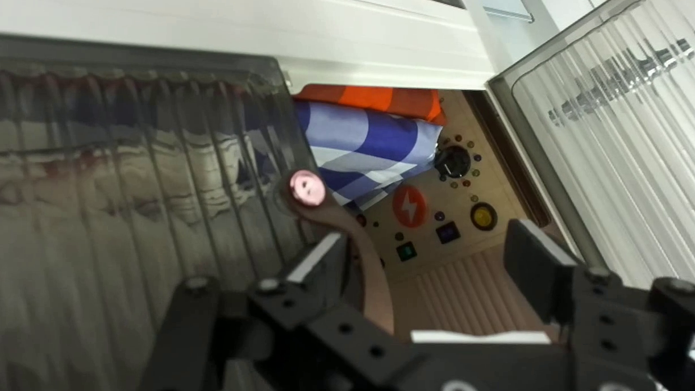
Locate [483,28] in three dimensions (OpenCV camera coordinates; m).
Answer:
(0.105, -0.129, 0.321)

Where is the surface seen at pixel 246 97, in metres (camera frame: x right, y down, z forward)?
(-0.042, -0.041, 0.173)

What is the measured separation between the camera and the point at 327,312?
3.86 inches

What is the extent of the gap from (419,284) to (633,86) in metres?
0.233

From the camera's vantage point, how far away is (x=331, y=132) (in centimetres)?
26.0

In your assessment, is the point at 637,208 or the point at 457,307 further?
the point at 457,307

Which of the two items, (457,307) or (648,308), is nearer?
(648,308)

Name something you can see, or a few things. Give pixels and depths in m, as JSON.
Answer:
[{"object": "blue-white checked cloth", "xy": [373, 142], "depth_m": 0.279}, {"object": "orange cloth", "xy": [378, 100], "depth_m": 0.281}]

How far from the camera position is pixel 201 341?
3.67 inches

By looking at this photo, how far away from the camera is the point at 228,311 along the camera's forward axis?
0.363 ft

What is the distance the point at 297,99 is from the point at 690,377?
0.671 ft

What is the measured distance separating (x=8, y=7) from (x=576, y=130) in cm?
30.0

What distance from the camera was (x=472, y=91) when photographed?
318mm

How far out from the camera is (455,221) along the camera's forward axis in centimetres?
35.2

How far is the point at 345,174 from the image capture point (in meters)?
0.331

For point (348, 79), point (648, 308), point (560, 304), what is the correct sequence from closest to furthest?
point (648, 308) < point (560, 304) < point (348, 79)

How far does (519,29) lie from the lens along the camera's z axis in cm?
120.1

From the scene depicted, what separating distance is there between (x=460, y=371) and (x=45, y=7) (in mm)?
173
